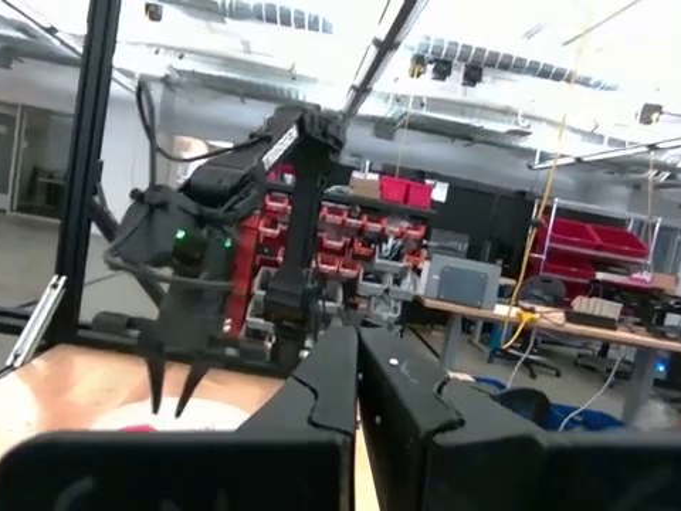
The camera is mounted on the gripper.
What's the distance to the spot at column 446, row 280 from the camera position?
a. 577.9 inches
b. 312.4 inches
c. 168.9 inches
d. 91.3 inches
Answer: d.
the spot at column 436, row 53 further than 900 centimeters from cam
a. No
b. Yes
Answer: a.
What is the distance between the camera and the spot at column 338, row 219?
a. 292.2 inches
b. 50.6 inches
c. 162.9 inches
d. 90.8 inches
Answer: d.
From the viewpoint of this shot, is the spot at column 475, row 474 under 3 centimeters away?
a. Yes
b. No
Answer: b.
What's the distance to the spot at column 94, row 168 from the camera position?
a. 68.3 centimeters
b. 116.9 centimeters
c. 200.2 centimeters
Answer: a.
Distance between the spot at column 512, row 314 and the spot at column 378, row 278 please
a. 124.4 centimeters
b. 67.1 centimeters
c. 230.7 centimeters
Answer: b.
